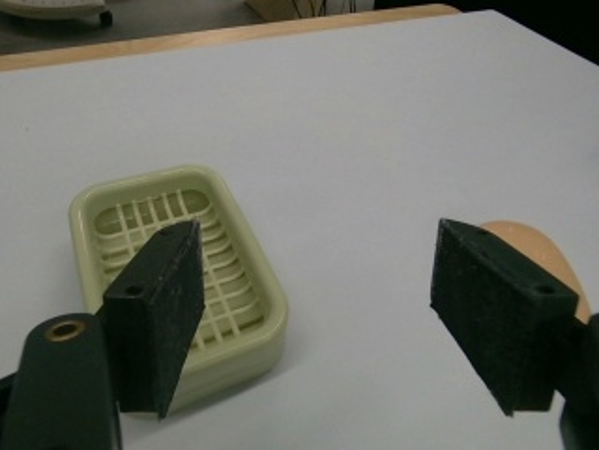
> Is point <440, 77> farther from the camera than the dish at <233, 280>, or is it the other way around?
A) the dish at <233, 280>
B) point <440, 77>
B
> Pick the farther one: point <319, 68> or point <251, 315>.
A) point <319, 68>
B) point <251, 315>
A
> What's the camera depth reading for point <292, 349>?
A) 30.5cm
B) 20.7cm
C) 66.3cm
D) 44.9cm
B
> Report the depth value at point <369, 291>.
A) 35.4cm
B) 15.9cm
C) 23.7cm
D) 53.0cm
C
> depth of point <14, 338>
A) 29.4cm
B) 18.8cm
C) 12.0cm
B
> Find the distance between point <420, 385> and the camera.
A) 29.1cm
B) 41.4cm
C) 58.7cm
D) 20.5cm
D
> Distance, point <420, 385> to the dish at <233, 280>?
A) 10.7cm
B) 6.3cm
A
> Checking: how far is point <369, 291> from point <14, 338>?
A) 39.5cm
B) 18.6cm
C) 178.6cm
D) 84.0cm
B
